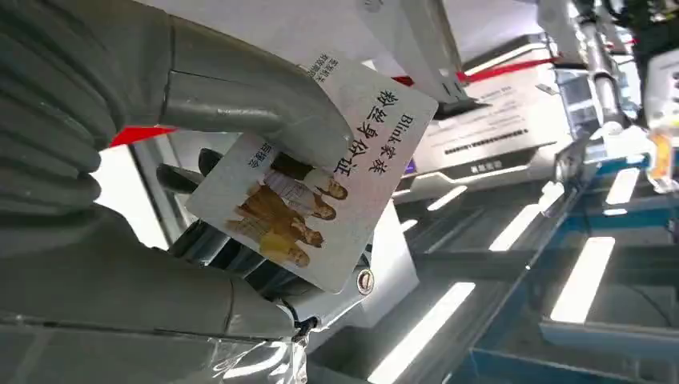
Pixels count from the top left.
Camera distance of the spot at pixel (621, 66)? Answer in a sentence. Answer: The spot at pixel (621, 66) is at a depth of 1.71 metres.
